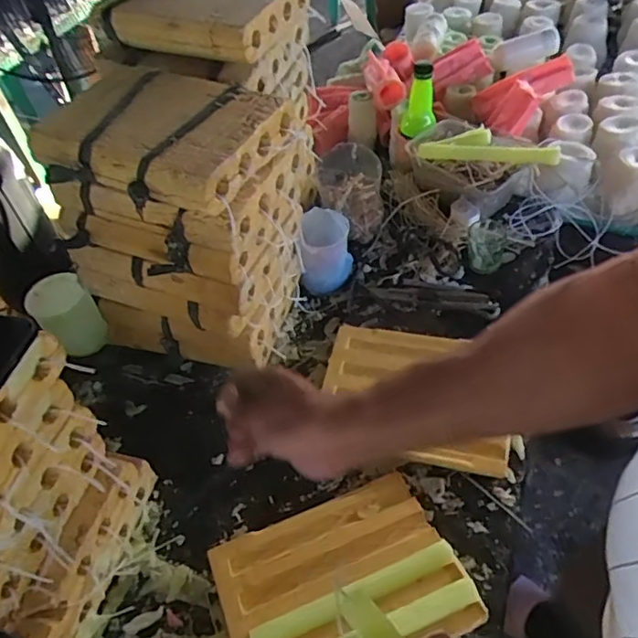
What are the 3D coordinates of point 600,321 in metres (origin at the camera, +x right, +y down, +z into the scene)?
(0.188, 0.002, 0.374)

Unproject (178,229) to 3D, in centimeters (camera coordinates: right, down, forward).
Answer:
(-13.3, -8.4, 53.1)

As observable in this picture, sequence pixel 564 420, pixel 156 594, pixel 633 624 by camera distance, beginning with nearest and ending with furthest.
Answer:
pixel 633 624
pixel 564 420
pixel 156 594

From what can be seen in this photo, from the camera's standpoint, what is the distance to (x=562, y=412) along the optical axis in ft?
1.284

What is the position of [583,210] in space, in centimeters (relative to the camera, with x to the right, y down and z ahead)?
(40.6, -16.6, 86.0)

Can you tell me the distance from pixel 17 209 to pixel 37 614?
1694mm

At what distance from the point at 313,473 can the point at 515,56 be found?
927 millimetres

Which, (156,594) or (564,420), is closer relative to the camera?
(564,420)

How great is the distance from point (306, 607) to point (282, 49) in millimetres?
624

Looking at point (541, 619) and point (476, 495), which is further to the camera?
point (541, 619)

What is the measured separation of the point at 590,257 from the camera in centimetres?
87.9

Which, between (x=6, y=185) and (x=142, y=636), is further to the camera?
(x=6, y=185)

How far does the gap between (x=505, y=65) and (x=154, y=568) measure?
0.998 m

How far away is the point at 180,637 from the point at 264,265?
1.259 feet

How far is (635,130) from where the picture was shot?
0.874 meters

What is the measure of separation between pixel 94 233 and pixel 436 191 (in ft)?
1.629

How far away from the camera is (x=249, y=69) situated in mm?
629

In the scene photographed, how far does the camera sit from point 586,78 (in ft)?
3.275

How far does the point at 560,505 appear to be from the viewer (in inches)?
53.09

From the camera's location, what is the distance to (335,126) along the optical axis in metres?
1.061

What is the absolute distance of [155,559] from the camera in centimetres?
58.8

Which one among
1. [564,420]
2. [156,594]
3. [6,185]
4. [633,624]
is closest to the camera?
[633,624]

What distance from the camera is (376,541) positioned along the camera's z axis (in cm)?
55.9
